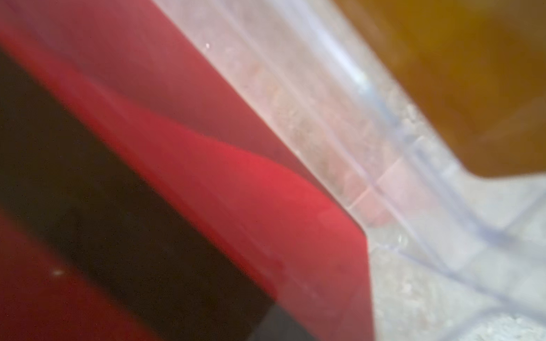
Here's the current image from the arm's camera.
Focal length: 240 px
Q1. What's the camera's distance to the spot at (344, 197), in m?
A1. 0.088 meters

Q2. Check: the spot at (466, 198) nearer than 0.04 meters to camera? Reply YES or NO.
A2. NO

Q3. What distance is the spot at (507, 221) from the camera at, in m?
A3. 0.090 meters

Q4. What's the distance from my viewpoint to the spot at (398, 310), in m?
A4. 0.092 meters

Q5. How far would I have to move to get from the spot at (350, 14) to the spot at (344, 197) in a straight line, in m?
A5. 0.057 meters

